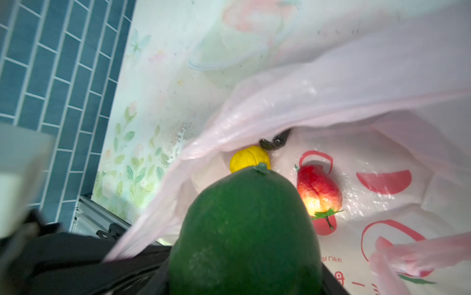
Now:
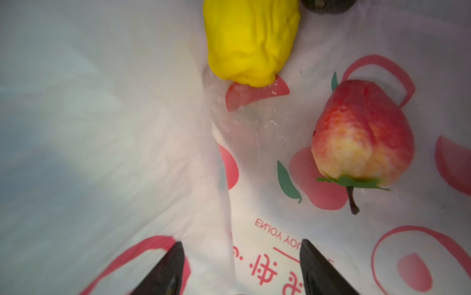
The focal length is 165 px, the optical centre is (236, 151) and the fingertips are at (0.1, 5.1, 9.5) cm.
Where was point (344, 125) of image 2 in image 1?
[304, 191]
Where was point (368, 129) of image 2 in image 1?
[313, 189]
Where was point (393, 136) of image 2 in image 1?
[324, 188]
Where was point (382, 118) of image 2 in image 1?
[317, 182]
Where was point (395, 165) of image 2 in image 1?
[331, 199]
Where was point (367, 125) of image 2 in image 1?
[312, 187]
